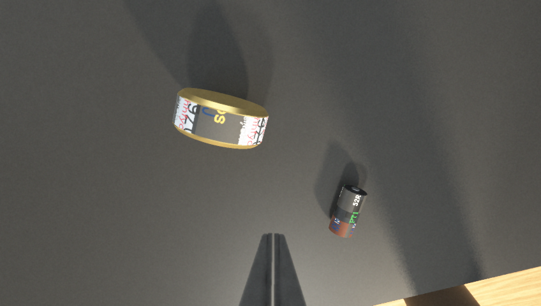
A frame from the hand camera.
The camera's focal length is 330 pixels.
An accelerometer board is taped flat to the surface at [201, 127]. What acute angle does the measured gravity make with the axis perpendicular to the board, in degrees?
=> about 8°
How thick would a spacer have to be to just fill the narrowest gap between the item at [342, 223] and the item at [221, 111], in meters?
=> about 0.100 meters
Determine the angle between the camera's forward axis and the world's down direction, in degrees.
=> about 14°
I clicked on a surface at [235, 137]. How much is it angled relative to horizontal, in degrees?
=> about 32°
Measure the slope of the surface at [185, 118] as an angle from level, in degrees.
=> about 31°
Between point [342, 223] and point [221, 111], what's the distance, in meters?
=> about 0.174 meters
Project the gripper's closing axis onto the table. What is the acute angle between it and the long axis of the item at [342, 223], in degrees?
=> about 75°
